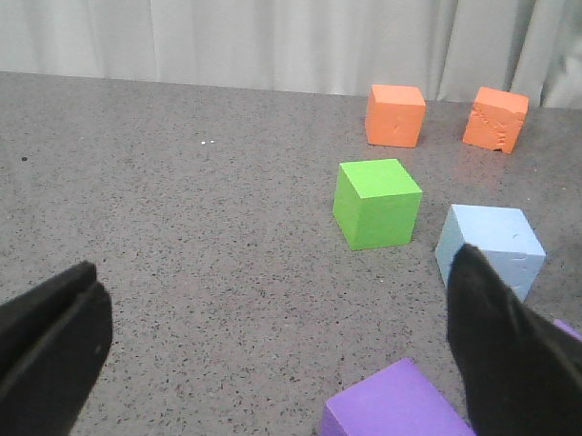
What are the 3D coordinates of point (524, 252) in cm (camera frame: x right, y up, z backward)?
(18.0, -2.7, -36.5)

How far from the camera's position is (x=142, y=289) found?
15.43 inches

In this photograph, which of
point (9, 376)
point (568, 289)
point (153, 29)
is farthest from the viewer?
point (153, 29)

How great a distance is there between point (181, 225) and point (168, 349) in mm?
144

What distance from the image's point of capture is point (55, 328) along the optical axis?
0.08m

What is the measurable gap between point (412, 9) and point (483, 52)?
124mm

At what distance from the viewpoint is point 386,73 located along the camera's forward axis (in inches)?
28.01

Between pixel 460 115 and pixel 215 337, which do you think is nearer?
pixel 215 337

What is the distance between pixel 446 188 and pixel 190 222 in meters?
0.29

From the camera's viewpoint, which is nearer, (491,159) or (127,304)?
(127,304)

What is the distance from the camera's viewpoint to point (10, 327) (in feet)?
0.22

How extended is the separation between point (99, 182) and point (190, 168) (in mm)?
99

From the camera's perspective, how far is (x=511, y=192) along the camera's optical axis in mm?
537

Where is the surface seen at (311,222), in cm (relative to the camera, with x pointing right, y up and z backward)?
(2.1, -0.4, -47.5)

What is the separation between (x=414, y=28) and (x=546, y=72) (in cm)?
21.4

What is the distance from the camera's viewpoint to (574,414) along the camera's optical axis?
0.07 metres

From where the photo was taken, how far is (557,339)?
0.239ft

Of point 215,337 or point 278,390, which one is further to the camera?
point 215,337

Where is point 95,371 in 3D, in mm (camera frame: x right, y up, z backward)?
(-37, -29, -91)

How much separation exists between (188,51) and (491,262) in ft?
1.76

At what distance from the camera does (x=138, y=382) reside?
0.33 meters

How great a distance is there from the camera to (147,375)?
33.1cm

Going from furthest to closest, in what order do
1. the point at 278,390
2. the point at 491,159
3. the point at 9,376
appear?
the point at 491,159
the point at 278,390
the point at 9,376
